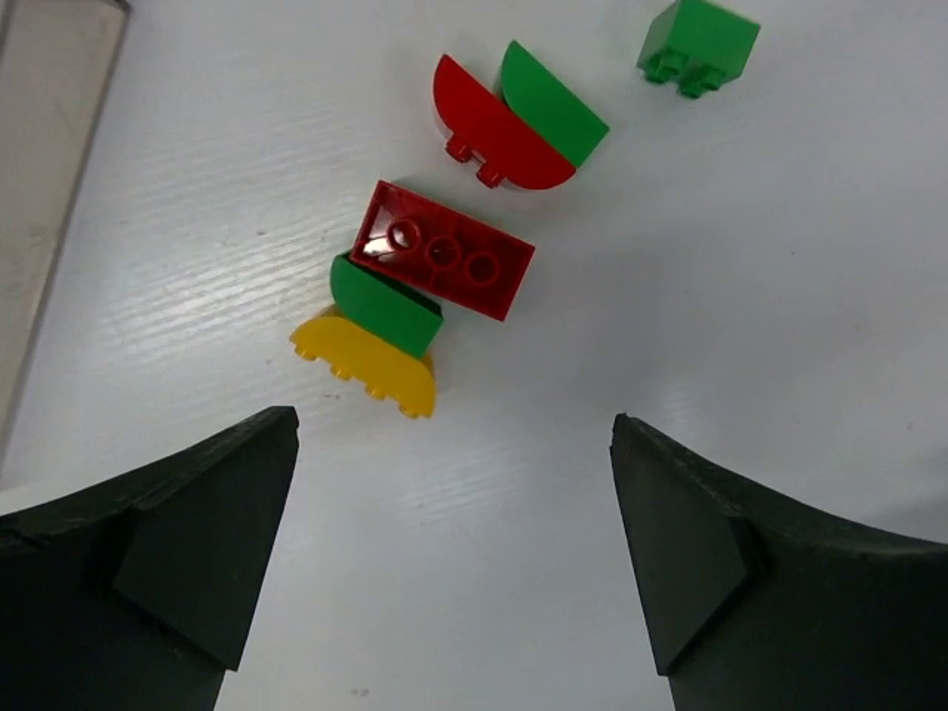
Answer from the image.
Are my jaws positioned on the right of the yellow lego at (357, 354)? Answer: yep
is the gripper left of the red lego at (419, 243)? Answer: nope
Is 3 inches forward too short, in the sense that the gripper's fingertips would stop short of the red lego at (419, 243)? Answer: yep
Regarding the picture, is the yellow lego at (357, 354) down or up from the red lego at (419, 243)? Answer: down
